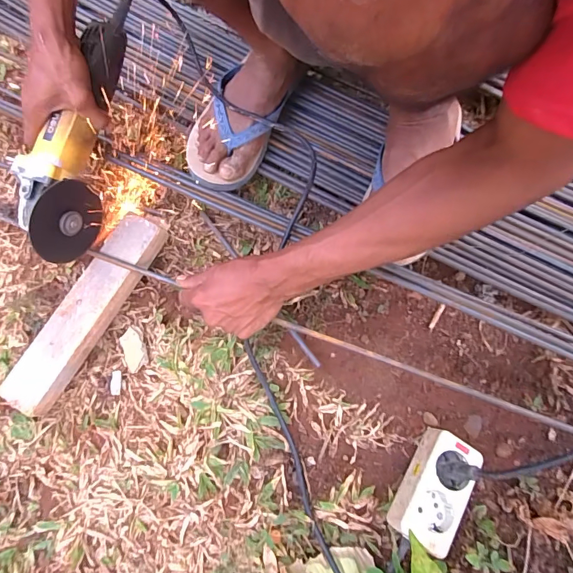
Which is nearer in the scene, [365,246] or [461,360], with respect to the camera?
[365,246]

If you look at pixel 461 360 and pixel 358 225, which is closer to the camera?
pixel 358 225

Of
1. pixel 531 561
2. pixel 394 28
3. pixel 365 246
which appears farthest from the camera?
pixel 531 561

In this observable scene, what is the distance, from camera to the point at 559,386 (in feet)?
1.562

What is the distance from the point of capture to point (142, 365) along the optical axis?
0.514 metres

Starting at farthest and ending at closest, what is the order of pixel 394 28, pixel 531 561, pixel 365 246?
pixel 531 561
pixel 365 246
pixel 394 28

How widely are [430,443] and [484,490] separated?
0.090 metres

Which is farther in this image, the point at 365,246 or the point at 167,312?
the point at 167,312

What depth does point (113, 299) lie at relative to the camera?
1.644ft

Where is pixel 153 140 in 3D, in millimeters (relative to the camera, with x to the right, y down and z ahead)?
(-199, -218, 571)

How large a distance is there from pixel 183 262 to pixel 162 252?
0.036 m

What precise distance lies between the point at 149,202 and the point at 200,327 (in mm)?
195

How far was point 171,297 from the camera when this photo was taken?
539 mm

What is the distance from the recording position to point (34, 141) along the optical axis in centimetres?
45.7

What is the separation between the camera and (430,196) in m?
0.321

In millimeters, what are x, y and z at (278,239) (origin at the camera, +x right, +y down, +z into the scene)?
(-12, -65, 533)

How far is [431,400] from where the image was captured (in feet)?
1.616

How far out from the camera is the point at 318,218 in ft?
1.846

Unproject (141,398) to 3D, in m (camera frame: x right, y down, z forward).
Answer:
(-0.189, 0.144, 0.511)

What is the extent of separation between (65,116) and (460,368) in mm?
563

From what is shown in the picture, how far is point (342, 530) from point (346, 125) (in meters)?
0.511

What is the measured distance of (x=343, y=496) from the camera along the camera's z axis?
0.463 metres

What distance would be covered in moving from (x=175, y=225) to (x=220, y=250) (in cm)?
7.6
